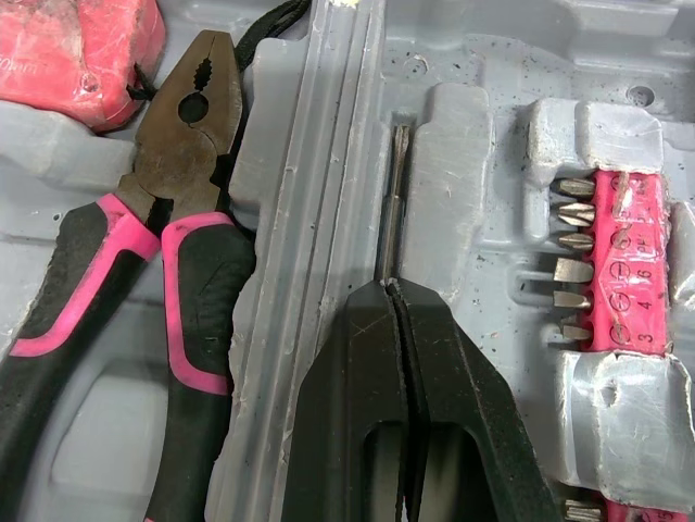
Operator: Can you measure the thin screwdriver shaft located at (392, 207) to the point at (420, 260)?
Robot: 1.6 centimetres or so.
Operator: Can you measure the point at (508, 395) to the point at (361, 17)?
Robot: 11.2 centimetres or so.
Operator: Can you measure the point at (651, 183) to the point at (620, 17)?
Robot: 5.7 centimetres or so.
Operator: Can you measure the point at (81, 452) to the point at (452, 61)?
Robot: 14.7 centimetres or so.
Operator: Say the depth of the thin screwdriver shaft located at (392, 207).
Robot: Roughly 11.3 centimetres from the viewpoint.
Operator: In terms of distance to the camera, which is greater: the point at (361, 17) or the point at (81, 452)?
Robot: The point at (361, 17), I'd say.
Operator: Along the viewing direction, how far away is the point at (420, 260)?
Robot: It's about 10.7 centimetres away.
